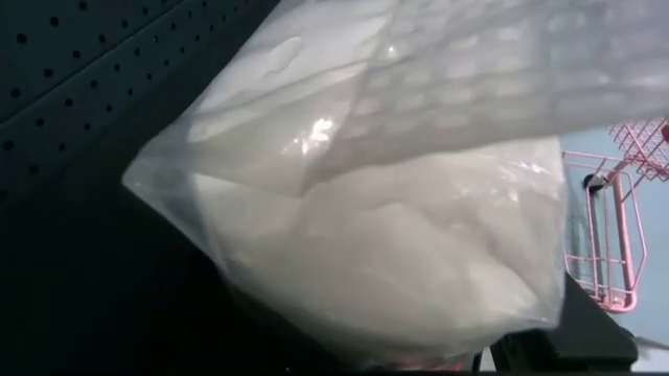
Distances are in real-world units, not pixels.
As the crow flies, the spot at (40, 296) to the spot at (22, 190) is 0.08 metres.
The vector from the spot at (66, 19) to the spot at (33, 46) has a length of 0.03 metres.
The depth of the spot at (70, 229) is 0.23 metres.
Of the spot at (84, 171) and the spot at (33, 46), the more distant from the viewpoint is the spot at (84, 171).
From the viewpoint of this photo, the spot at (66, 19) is 0.23 metres away.
